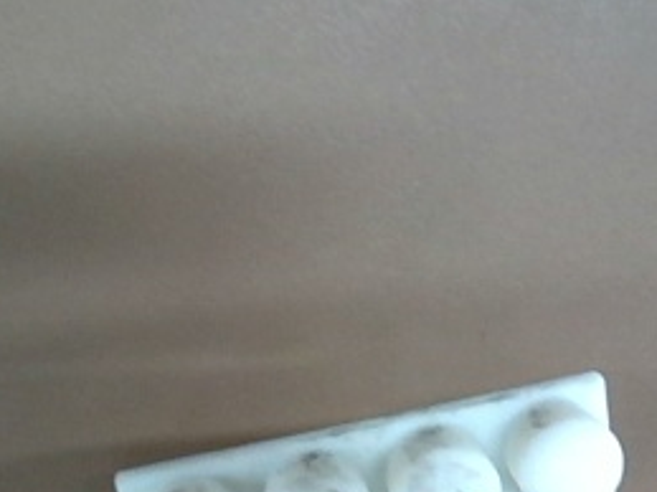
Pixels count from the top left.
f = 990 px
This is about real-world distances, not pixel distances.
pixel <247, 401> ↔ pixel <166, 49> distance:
0.086 m.
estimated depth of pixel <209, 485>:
0.238 m.
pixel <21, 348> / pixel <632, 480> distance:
0.164 m.
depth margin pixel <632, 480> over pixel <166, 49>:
0.035 m.
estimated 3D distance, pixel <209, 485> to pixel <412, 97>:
0.106 m.
